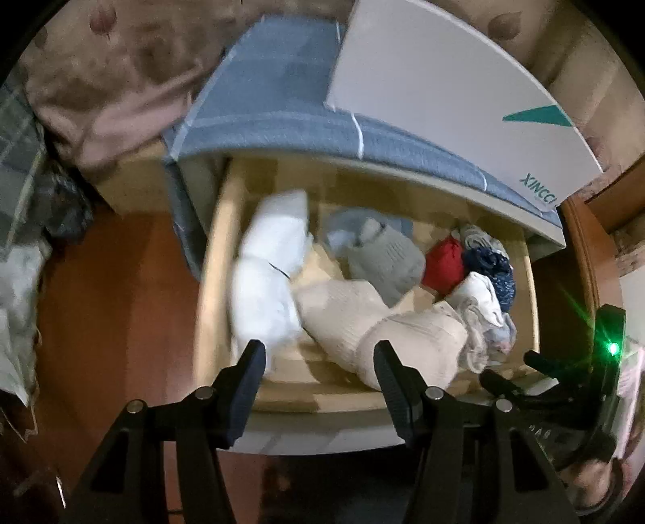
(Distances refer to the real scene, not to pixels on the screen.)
The direct distance between the spot at pixel (129, 136) and the spot at pixel (352, 398) works out to five hundred seventy-five millimetres.
The direct distance between the spot at pixel (360, 236) and the spot at pixel (433, 268) works out to one hundred two millimetres.
The direct distance between the spot at pixel (446, 375) and the spot at pixel (384, 360) works out to one hundred three millimetres.
Relative to the camera, the spot at pixel (446, 375) sits at a depth of one hundred sixty-one millimetres.
Comparing the spot at pixel (352, 398) and the spot at pixel (360, 236), the more distant object is the spot at pixel (360, 236).
From the viewpoint of this photo, the spot at pixel (384, 360) is ninety-eight millimetres away.
Ranking the spot at pixel (129, 136) and the spot at pixel (292, 206) by depth, the farther comes out as the spot at pixel (129, 136).
Looking through the camera, the spot at pixel (433, 268) is about two hundred seventy-one millimetres away.
